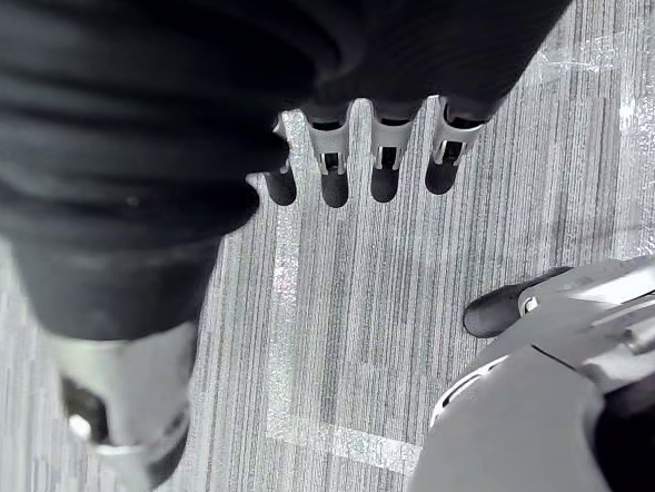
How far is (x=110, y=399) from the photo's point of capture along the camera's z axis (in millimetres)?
65

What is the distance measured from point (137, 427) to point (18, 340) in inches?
45.52

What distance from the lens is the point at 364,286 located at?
57.7cm

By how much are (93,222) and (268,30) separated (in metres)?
0.039

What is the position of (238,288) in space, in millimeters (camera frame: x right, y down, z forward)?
(-174, 84, 656)

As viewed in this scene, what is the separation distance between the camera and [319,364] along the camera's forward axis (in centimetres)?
60.6

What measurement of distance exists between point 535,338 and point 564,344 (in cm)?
1.8

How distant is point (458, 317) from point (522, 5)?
530 mm

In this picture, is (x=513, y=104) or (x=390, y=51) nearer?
(x=390, y=51)

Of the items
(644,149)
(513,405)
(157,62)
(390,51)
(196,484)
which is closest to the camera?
(157,62)

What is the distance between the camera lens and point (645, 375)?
120 millimetres

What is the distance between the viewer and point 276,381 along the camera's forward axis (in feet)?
2.079

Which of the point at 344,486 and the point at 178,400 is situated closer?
the point at 178,400

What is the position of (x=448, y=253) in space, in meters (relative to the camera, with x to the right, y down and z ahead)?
(0.195, 0.012, 0.539)

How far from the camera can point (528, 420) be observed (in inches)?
4.59

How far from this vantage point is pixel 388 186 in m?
0.168

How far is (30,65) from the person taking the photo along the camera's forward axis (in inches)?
1.66

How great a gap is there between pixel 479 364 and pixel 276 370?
522 millimetres

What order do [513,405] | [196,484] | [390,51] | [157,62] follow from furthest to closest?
[196,484]
[513,405]
[390,51]
[157,62]

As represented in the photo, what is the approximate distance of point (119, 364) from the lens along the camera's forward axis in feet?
0.207

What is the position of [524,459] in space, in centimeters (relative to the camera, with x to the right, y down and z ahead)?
(6.2, 6.7, 10.4)

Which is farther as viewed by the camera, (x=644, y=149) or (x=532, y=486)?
(x=644, y=149)

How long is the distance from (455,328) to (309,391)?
11.17 inches
